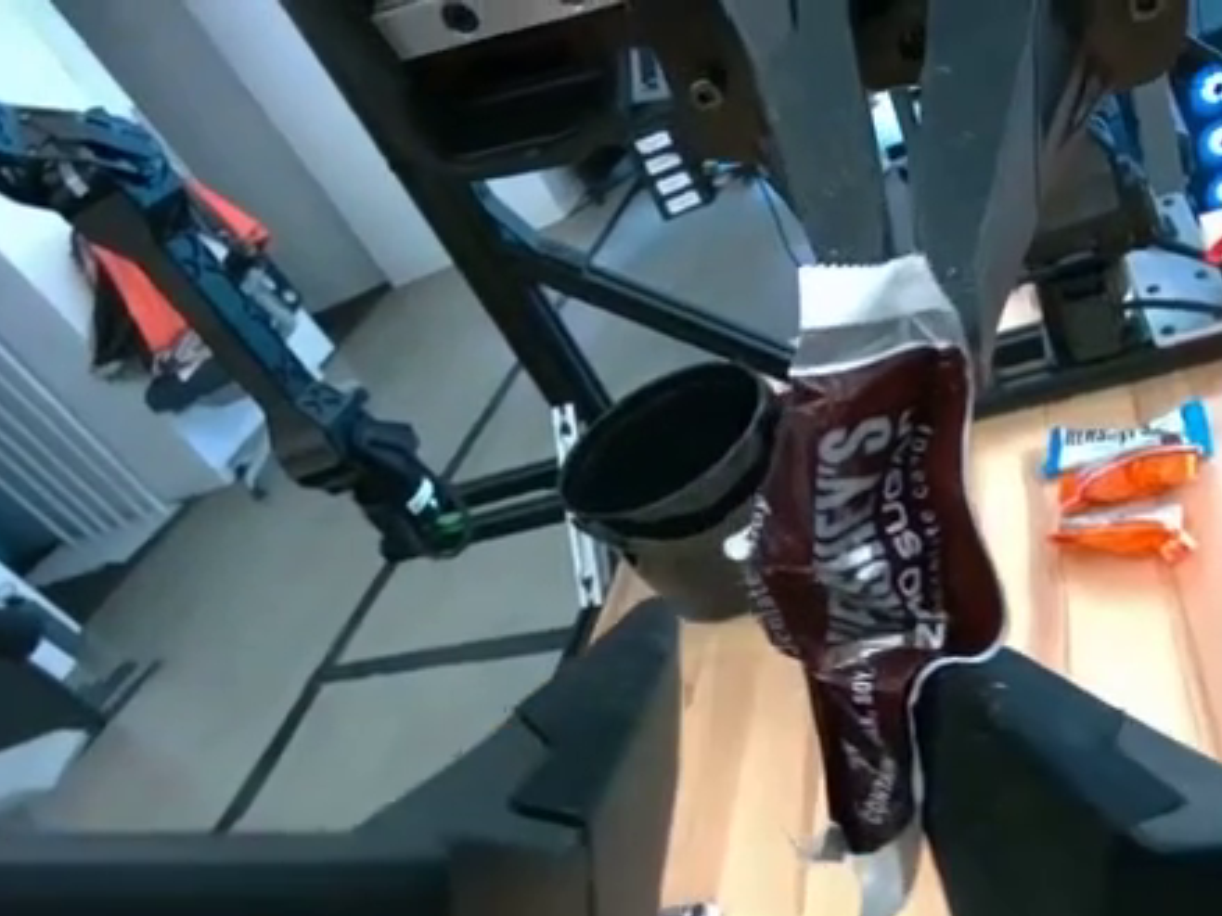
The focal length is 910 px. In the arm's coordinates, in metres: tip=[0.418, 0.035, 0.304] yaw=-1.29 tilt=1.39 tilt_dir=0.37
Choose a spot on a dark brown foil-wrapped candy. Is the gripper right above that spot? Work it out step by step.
Dark brown foil-wrapped candy: pixel (883, 569)
Spot straight below the gripper: (809, 648)
Offset right in the image ≈ 0.013 m
Offset up in the image ≈ -0.006 m, after correcting for the viewing angle (in raw pixels, the point is above the landing spot)
Image right, in the arm's axes = (cos(yaw), sin(yaw)) = (cos(-1.29), sin(-1.29)) = (0.277, -0.961)
Image up, in the arm's axes = (-sin(yaw), cos(yaw)) = (0.961, 0.277)
Move = offset right × image right + offset up × image up = 0.013 × (0.277, -0.961) + (-0.006) × (0.961, 0.277) = (-0.002, -0.014) m
Target = tip + move = (0.418, 0.035) + (-0.002, -0.014) = (0.416, 0.021) m
Length of the move = √((-0.002)² + (-0.014)²) = 0.014 m
Lined up (within 0.02 m)? 0.014 < 0.02, so yes
